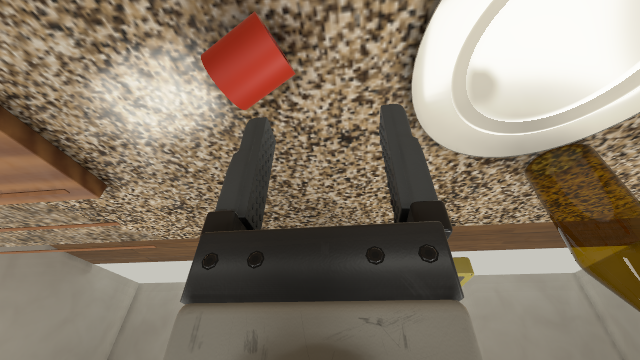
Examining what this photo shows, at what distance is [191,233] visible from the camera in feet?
1.767

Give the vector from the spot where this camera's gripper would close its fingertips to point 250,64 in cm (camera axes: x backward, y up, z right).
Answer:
(-5.8, 5.6, -5.2)

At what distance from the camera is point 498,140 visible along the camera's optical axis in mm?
300

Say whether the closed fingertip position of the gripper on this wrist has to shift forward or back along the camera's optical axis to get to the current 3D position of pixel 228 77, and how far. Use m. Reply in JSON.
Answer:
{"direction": "forward", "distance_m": 0.061}

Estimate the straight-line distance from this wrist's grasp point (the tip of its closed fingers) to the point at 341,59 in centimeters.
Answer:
14.0

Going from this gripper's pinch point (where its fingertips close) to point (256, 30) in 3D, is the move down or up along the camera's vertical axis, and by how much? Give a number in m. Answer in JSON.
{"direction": "up", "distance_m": 0.077}

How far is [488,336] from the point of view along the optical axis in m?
3.159

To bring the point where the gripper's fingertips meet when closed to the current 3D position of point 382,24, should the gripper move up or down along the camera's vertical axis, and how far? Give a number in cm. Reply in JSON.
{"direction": "up", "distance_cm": 10.2}

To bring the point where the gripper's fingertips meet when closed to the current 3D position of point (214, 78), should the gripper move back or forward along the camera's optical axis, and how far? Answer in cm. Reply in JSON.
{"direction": "forward", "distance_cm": 6.1}

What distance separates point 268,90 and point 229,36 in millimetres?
45

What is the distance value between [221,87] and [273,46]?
4.8cm

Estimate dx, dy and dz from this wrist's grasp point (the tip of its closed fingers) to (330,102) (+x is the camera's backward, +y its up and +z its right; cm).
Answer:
(-14.8, 5.5, 0.9)

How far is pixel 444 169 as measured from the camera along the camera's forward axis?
361 mm

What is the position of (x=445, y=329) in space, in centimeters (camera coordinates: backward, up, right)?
(-5.3, -3.1, 2.6)

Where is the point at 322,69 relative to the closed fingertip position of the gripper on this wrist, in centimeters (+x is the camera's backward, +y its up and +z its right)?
(-11.9, 7.8, 0.0)

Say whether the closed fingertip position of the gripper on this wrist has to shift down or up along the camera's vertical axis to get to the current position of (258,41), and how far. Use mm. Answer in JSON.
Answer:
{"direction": "up", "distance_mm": 69}

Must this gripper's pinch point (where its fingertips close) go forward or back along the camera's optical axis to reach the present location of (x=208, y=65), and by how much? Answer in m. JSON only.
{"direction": "forward", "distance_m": 0.060}

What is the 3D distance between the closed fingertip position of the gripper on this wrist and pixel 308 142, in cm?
19.8

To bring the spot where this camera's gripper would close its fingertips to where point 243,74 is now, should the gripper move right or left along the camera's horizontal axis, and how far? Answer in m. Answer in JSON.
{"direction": "left", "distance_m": 0.058}

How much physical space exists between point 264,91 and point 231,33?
0.045m
